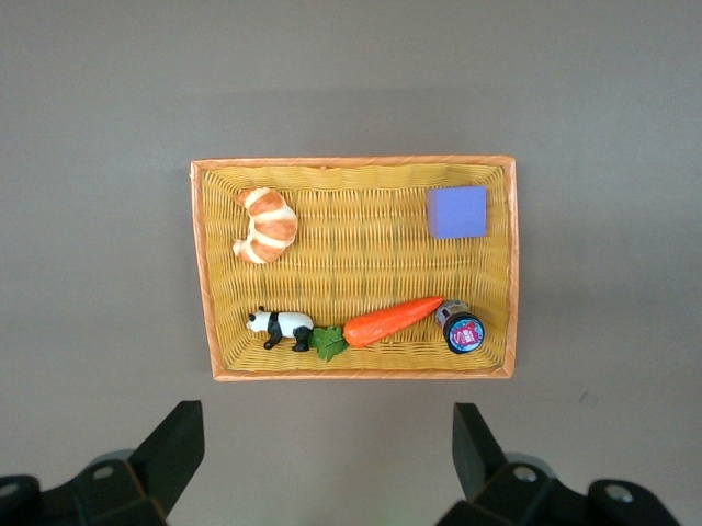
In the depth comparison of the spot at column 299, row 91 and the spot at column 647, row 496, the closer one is the spot at column 647, row 496.
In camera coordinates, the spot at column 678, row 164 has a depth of 57.0 cm.
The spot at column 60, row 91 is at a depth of 55.8 cm.
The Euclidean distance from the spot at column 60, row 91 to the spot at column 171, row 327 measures 34.7 cm.
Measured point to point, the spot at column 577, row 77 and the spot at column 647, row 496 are 59.4 cm apart.
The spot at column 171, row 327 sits 60.9 cm from the camera.
